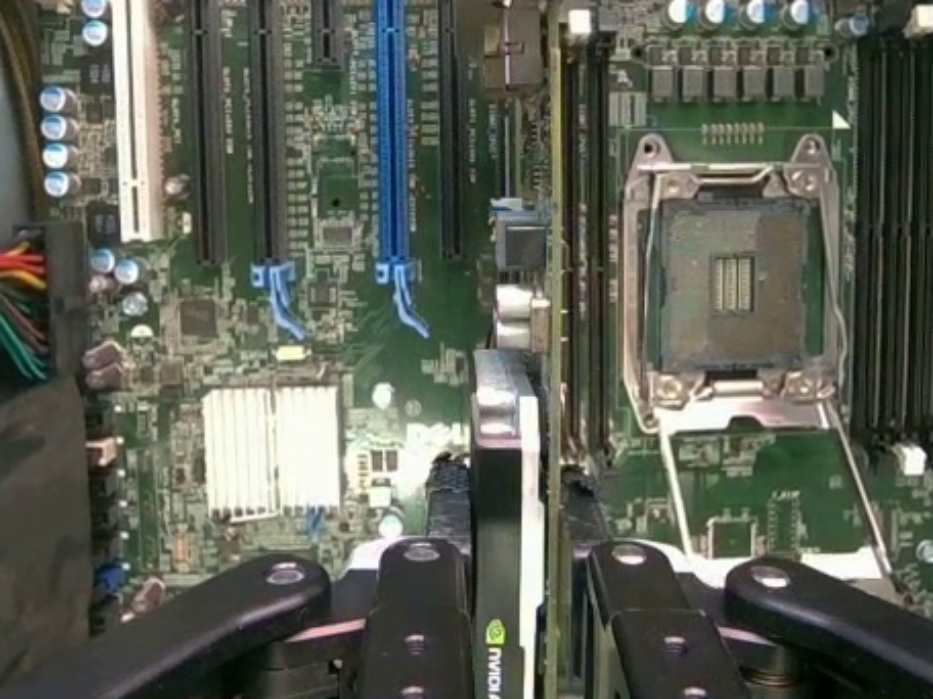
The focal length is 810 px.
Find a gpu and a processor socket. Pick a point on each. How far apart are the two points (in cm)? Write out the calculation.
Gpu: at (508, 503), depth: about 13.0 cm
Processor socket: at (733, 281), depth: about 27.7 cm
Gap across the image: about 8.9 cm
Depth gap = 27.7 - 13.0 = 14.7 cm
Total distance = sqrt(gap across the image^2 + depth gap^2) = sqrt(8.9^2 + 14.7^2) = 17.2 cm
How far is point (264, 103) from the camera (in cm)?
26.6
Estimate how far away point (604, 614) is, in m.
0.093
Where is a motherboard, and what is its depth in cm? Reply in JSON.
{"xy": [332, 258], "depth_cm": 27.2}
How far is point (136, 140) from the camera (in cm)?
25.4
